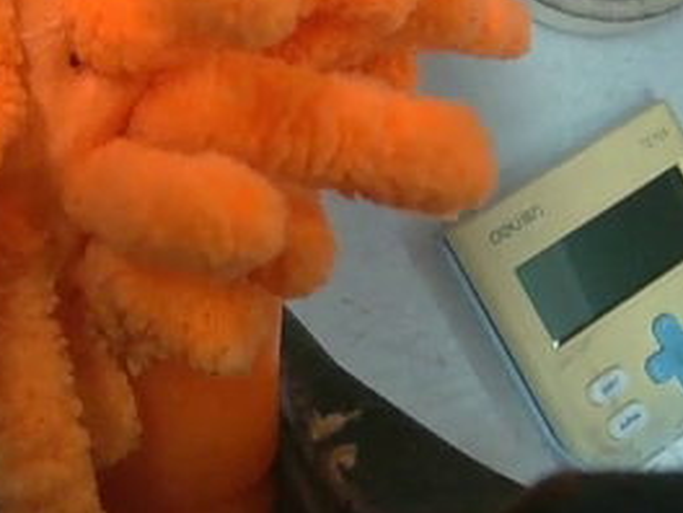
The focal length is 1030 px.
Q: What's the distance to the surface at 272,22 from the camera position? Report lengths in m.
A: 0.069 metres
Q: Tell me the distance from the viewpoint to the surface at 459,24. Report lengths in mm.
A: 90 millimetres
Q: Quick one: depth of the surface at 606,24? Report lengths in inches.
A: 12.1 inches
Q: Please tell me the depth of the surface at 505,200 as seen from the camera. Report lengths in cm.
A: 27.2 centimetres
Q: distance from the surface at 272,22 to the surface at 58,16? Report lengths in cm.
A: 1.5 centimetres
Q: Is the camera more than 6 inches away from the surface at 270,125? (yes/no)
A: no
